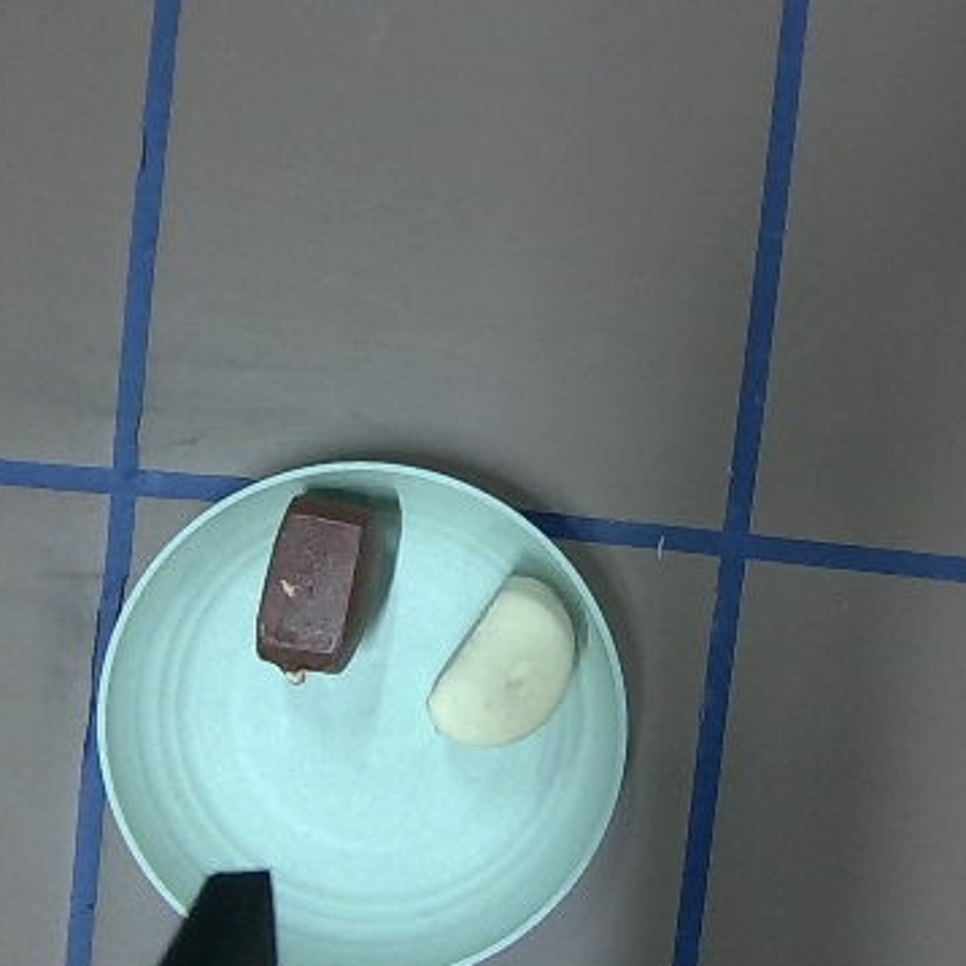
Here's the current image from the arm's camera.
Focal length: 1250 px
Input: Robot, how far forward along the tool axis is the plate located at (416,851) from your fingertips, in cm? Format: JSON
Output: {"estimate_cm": 31.9}
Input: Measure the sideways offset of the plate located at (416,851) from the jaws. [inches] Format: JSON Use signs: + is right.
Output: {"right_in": -2.6}
